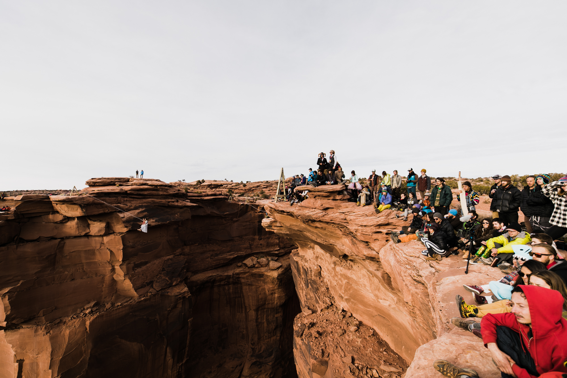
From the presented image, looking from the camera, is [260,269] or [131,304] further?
[260,269]

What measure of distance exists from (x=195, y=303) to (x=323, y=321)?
1076 cm

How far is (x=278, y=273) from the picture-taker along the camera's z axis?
59.8 feet

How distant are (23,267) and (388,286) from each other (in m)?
17.8

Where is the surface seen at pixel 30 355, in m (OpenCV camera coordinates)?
(-12.47, 8.21, 10.78)

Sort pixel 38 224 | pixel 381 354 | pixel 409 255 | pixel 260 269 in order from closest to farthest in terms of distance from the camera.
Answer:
pixel 409 255, pixel 381 354, pixel 38 224, pixel 260 269

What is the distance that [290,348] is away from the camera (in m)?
18.7

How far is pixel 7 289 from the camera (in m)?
10.7

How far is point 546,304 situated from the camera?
2.14 m

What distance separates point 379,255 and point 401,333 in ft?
10.3

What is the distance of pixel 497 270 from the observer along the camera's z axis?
5145mm

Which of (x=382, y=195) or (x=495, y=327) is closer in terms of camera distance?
(x=495, y=327)

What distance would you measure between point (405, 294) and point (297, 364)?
29.2ft

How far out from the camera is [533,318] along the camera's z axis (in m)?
2.23

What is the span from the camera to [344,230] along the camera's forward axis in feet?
34.5

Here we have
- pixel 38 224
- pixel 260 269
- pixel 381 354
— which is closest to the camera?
pixel 381 354

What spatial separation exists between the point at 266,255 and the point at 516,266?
56.7 feet

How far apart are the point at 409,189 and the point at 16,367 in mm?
20601

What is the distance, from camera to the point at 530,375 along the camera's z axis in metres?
2.28

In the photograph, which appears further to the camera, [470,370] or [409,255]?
[409,255]

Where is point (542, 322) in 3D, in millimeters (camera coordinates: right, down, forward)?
(2582, 1328, 2178)

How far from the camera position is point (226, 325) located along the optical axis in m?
18.2

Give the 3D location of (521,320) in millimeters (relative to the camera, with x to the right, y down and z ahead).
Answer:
(2629, 1449, 2416)
